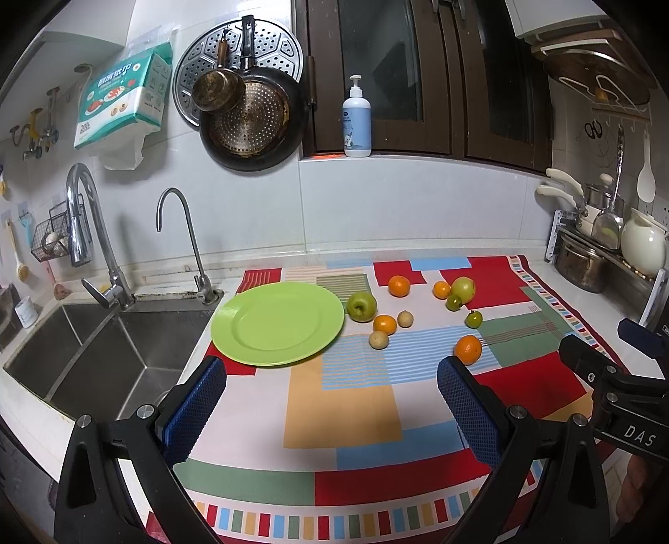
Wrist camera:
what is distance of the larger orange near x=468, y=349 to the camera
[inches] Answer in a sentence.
The distance from the camera to the larger orange near x=468, y=349 is 11.8 in.
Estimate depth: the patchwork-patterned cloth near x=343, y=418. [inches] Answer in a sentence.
The patchwork-patterned cloth near x=343, y=418 is at a depth of 10.3 in.
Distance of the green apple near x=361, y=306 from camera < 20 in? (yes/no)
yes
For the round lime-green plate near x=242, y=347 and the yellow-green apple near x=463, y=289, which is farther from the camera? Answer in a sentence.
Comparing the yellow-green apple near x=463, y=289 and the round lime-green plate near x=242, y=347, the more distant object is the yellow-green apple.
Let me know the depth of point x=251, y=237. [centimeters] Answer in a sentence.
The depth of point x=251, y=237 is 56.2 cm.
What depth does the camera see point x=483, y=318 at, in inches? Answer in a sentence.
Looking through the camera, point x=483, y=318 is about 15.5 in away.
